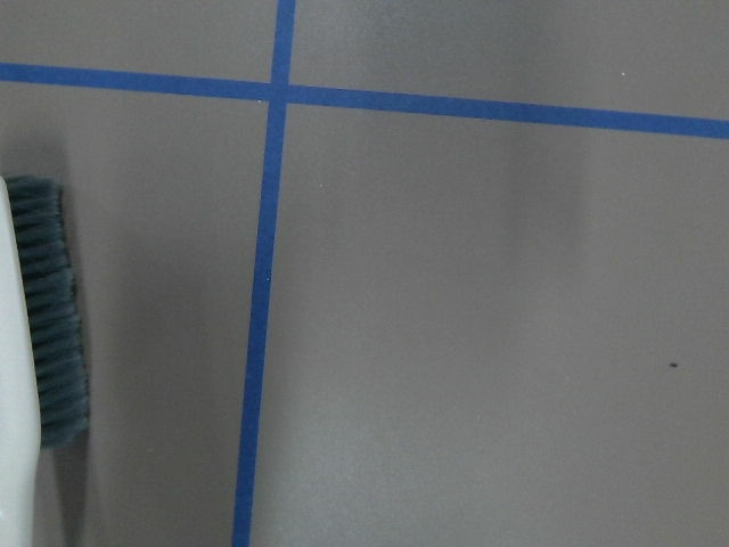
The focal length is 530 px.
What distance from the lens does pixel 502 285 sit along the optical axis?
0.292 metres

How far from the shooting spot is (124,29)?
290 mm

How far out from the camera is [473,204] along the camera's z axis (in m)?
0.291

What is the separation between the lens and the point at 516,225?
29.1 centimetres

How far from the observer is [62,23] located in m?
0.291

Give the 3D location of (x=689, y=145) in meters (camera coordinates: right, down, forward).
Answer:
(0.178, -0.069, 0.288)

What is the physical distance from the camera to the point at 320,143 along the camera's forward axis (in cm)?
29.1

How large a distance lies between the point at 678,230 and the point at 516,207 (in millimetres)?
90

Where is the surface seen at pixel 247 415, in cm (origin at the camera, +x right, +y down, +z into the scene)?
(-6.6, 8.0, 29.5)

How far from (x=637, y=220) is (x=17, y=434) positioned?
332 mm

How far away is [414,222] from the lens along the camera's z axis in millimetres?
291

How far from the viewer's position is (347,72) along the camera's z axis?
0.949 feet

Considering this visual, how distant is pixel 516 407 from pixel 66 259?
26.3 cm

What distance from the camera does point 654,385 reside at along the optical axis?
29.2cm

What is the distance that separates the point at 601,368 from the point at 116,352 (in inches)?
10.67

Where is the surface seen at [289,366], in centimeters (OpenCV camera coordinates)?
(-4.2, 5.3, 29.4)

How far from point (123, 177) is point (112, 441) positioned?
0.149m

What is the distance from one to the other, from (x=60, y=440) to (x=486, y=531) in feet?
0.786
